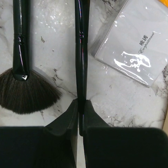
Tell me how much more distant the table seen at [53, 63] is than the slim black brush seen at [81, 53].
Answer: roughly 2.5 centimeters
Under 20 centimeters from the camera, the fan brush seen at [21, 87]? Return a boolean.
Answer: true
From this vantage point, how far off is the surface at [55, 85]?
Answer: roughly 15.6 centimeters
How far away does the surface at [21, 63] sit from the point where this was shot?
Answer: roughly 13.5 centimeters
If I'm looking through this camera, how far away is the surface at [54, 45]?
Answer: roughly 14.3 centimeters
